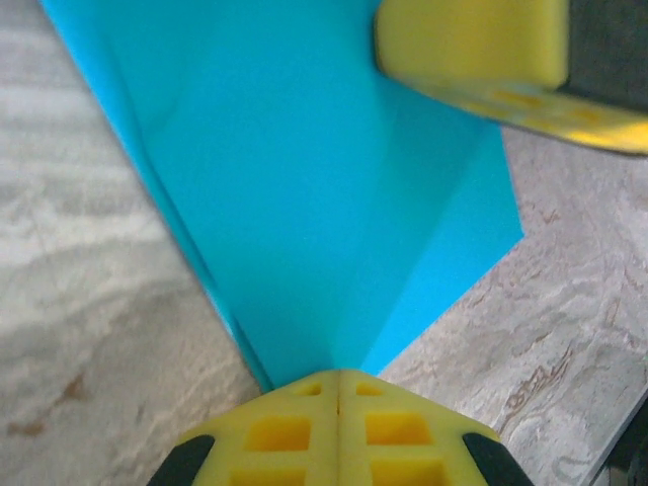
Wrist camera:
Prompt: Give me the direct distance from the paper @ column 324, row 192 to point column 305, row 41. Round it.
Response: 3cm

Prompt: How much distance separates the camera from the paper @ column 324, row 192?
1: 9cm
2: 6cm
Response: 1

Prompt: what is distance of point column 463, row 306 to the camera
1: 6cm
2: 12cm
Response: 2

